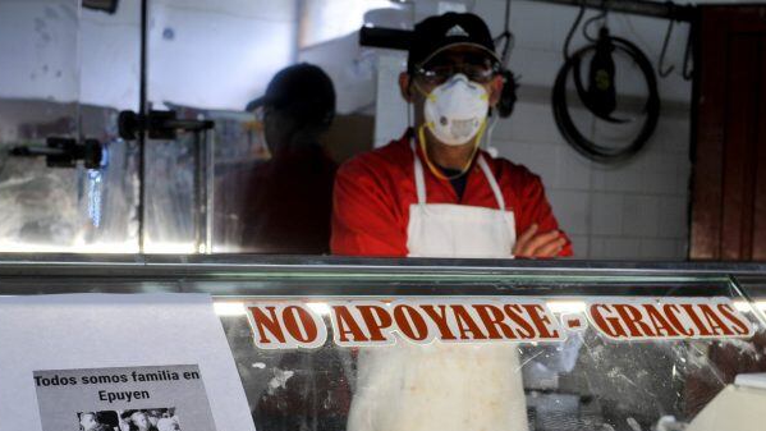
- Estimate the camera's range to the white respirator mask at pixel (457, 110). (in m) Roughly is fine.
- By my estimate, the white respirator mask at pixel (457, 110) is 3.2 m from the camera.
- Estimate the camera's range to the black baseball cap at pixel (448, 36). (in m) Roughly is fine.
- By my estimate, the black baseball cap at pixel (448, 36) is 3.2 m from the camera.
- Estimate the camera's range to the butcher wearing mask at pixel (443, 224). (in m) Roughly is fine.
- By my estimate, the butcher wearing mask at pixel (443, 224) is 3.3 m from the camera.
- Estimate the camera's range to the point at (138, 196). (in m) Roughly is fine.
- By my estimate, the point at (138, 196) is 4.1 m from the camera.
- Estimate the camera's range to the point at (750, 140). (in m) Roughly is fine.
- By my estimate, the point at (750, 140) is 4.9 m from the camera.
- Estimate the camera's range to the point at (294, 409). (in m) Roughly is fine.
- By my estimate, the point at (294, 409) is 2.2 m from the camera.
